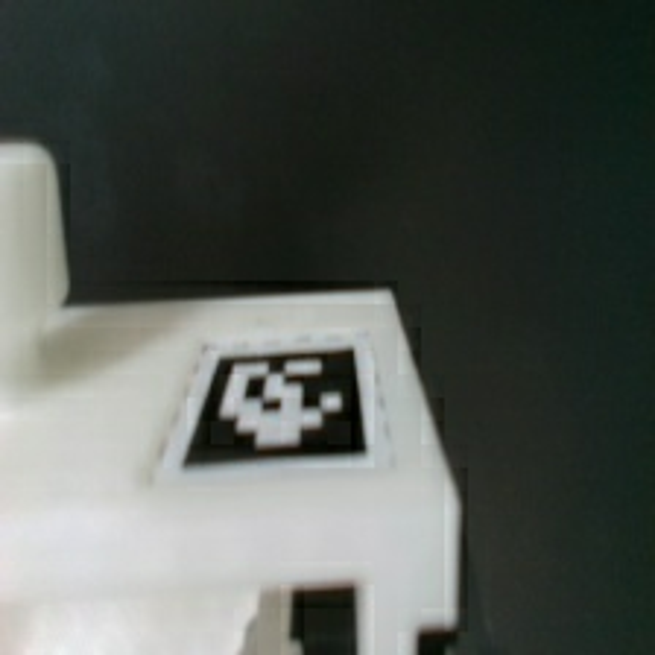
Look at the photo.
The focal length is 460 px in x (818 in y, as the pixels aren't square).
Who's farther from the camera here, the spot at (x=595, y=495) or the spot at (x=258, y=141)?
spot at (x=595, y=495)
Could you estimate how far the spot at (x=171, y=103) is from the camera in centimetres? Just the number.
11.8
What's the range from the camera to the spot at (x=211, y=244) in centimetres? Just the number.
12.5
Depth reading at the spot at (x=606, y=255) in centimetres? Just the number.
12.9
